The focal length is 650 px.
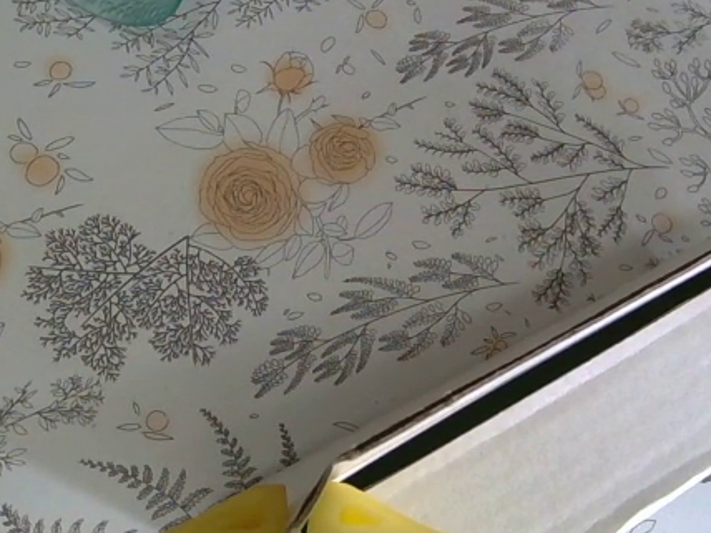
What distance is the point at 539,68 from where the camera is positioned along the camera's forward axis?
29.3 cm

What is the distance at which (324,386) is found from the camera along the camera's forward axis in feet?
0.768

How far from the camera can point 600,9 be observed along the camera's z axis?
310 millimetres

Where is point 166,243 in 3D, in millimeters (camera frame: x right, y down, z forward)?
(-70, -9, 235)

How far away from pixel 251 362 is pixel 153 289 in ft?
0.146

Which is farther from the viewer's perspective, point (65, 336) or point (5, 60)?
point (5, 60)

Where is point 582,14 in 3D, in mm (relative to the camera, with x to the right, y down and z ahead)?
(102, -115, 307)

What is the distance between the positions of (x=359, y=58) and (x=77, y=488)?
19.9 centimetres

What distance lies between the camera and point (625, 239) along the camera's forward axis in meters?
0.279

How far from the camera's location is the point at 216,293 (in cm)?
23.4

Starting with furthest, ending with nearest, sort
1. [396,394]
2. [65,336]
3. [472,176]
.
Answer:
[472,176]
[396,394]
[65,336]

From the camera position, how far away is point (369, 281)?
0.816 feet

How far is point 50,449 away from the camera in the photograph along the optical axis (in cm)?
20.7

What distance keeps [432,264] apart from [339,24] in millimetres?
110

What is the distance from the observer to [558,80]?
0.294m

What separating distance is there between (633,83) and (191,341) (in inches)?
8.84

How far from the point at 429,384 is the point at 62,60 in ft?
0.620

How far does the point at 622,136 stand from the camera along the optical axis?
29.3 cm

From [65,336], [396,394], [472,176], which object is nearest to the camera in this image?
[65,336]

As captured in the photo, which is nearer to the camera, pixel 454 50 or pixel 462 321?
pixel 462 321

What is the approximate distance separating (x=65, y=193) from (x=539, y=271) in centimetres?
18.6

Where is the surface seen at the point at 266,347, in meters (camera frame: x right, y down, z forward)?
(-0.033, 0.030, 0.233)

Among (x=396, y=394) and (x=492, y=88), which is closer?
(x=396, y=394)
